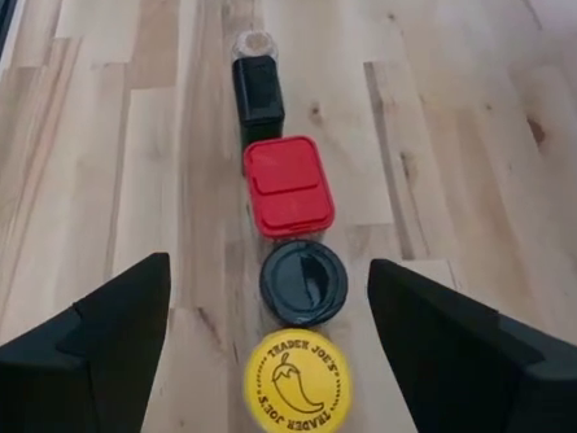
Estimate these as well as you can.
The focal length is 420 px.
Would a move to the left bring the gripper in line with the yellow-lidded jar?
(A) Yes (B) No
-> (B)
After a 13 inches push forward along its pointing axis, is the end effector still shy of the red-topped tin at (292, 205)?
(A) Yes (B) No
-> (B)
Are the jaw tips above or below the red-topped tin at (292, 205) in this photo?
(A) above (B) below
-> (B)
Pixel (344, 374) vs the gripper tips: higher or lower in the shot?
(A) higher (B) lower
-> (B)
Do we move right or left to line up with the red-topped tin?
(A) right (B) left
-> (A)
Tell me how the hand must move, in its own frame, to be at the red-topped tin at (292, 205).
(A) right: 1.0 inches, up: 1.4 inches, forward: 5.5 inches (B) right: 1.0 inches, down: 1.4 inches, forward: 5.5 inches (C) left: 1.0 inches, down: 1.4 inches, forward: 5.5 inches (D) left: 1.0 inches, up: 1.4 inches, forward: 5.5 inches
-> (B)
